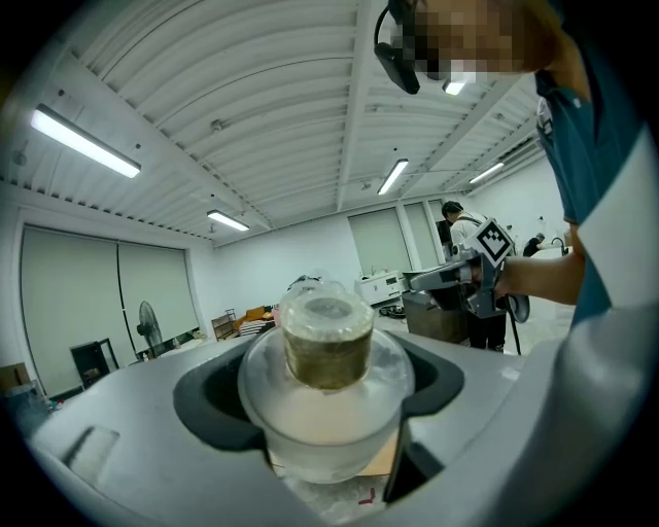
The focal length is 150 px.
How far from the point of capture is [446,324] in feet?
4.220

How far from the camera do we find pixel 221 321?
12.097 ft

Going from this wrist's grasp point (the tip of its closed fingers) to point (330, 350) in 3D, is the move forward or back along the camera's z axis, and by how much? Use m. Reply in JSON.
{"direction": "back", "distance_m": 0.037}

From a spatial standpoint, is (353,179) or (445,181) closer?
(353,179)

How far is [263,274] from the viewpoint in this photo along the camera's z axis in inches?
165.88

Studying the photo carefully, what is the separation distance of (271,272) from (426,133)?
463.8cm

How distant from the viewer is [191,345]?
8.072ft

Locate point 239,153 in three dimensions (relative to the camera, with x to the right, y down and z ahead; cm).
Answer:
(-108.1, -134.3, 154.7)

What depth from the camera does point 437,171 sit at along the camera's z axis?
282.3cm

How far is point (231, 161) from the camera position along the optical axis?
63.36 inches

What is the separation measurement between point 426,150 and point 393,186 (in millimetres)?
1568

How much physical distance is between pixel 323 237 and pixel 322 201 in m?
1.019

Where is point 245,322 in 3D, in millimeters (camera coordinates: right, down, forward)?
(-2119, 1601, 3642)

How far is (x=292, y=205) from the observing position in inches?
138.31

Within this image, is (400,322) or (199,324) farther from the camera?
(199,324)

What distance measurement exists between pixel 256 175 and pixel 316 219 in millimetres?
2403

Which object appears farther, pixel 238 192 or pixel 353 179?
pixel 353 179

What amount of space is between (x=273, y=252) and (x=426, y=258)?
4.677 meters

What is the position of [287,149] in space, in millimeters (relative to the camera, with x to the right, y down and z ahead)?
(-513, -1488, 1763)

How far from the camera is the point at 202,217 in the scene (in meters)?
2.680

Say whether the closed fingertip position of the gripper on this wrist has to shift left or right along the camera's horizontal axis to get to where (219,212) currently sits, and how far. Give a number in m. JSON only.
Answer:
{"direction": "left", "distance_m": 1.714}

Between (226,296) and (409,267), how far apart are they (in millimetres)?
5633

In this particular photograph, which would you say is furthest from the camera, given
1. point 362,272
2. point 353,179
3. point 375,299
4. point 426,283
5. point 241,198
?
point 362,272

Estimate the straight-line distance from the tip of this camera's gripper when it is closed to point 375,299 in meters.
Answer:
3.962

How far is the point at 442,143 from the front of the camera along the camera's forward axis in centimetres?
206.2

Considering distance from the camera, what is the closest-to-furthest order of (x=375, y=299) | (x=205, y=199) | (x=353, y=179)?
(x=205, y=199), (x=353, y=179), (x=375, y=299)

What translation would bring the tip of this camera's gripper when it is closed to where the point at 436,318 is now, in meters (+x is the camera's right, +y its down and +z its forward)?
(1.065, 0.505, 1.176)
